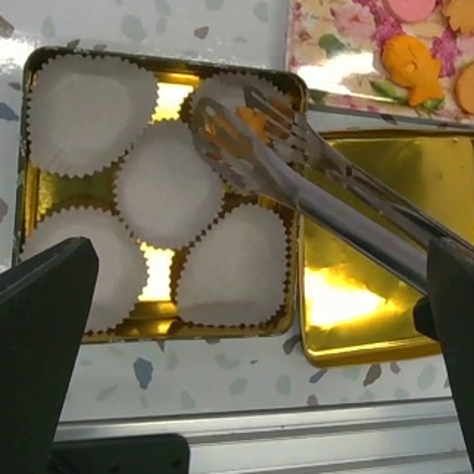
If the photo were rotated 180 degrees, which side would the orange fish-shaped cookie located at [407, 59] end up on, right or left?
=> left
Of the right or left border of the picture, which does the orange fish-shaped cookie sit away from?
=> left
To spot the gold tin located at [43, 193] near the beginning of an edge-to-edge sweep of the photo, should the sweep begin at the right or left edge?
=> left
